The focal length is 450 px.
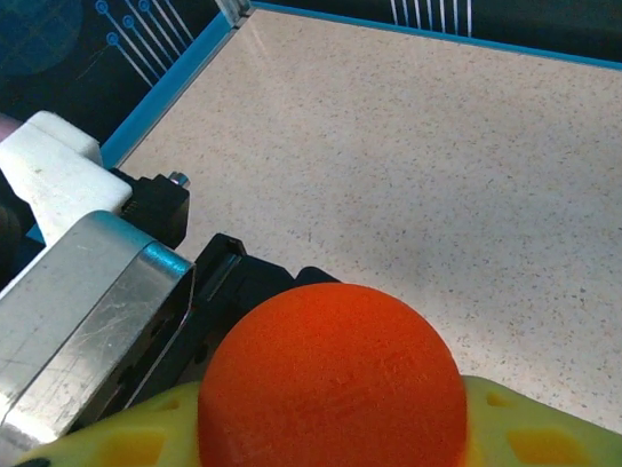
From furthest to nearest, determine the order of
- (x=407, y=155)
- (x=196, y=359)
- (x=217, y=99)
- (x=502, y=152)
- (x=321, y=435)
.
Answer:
(x=217, y=99), (x=407, y=155), (x=502, y=152), (x=196, y=359), (x=321, y=435)

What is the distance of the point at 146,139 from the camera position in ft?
2.219

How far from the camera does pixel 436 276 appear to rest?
1.393 ft

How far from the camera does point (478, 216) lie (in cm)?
44.0

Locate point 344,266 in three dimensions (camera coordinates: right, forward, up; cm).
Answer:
(3.5, 46.3, -3.4)

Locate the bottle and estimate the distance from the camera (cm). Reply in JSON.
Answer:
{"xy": [332, 404], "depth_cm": 7.5}

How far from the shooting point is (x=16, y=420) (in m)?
0.072

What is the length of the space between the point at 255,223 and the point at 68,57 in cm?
37.7

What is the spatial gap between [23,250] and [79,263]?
10.5cm

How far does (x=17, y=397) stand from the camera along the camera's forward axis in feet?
0.239

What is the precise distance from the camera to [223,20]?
31.54 inches

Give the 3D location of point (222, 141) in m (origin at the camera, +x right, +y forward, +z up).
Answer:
(-0.120, 0.618, 0.125)

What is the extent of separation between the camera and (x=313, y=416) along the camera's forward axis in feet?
0.244

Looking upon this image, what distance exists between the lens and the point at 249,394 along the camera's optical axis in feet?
0.253

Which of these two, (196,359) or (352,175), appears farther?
(352,175)

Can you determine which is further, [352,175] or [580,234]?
[352,175]

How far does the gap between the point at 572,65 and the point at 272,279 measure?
0.493m

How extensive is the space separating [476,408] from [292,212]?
1.474 ft
